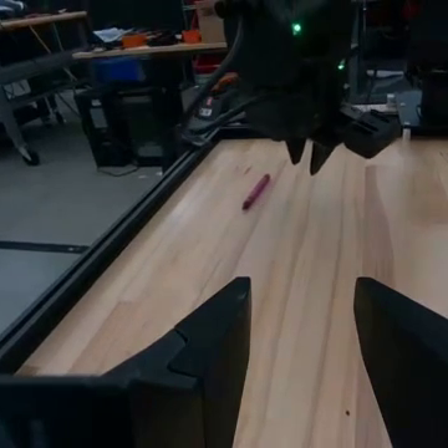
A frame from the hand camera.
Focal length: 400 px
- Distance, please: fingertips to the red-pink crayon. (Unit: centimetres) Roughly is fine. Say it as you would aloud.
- forty-two centimetres
